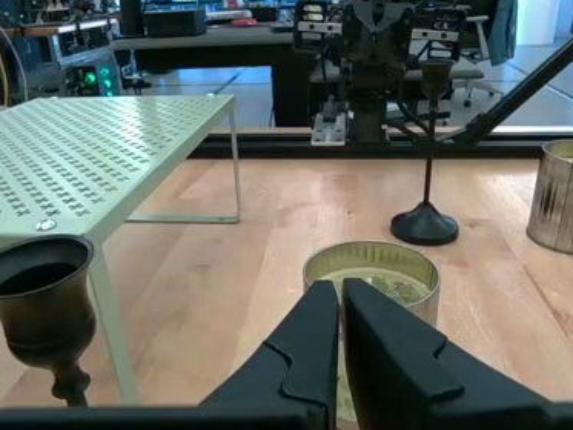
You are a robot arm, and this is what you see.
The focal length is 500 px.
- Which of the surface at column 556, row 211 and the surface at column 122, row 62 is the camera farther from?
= surface at column 122, row 62
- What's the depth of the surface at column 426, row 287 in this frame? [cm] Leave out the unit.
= 27.4
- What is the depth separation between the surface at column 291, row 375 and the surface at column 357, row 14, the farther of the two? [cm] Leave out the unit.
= 42.5
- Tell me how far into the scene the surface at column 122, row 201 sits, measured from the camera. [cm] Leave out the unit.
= 25.1
